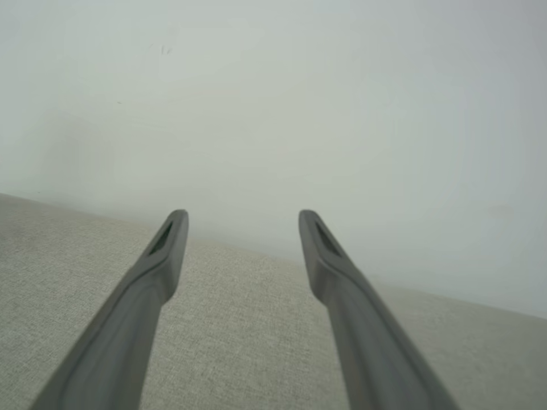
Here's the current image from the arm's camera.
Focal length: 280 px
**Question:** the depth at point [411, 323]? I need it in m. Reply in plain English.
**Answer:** The camera depth at point [411, 323] is 0.276 m.

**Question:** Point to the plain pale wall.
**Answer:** [275, 85]

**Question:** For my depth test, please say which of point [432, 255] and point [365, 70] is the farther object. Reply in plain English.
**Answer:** Ranking point [432, 255] and point [365, 70] by depth, the farther comes out as point [432, 255].

